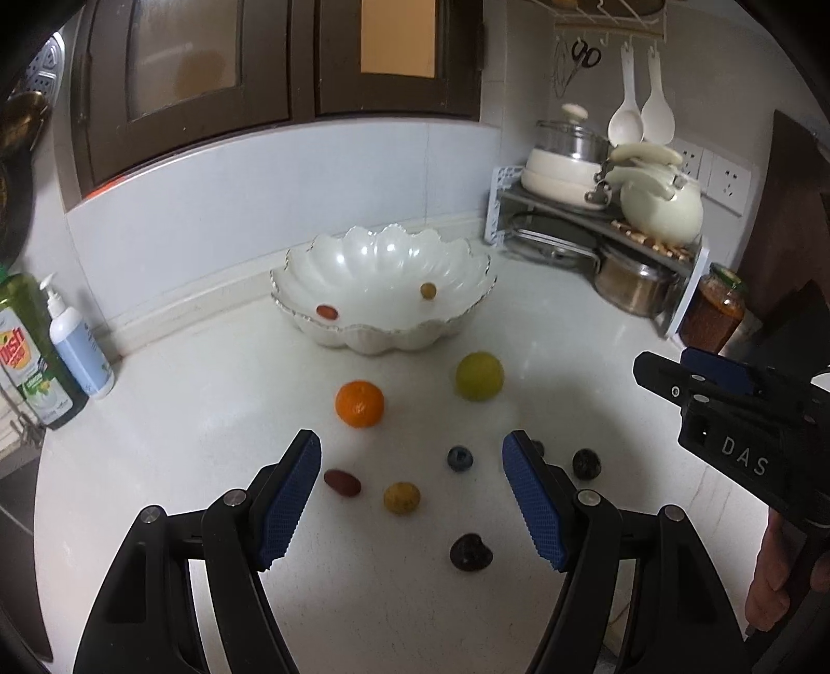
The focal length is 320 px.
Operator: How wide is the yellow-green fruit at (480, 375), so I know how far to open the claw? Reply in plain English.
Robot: Close to 4.7 centimeters.
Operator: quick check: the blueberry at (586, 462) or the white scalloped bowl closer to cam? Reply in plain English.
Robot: The blueberry is in front.
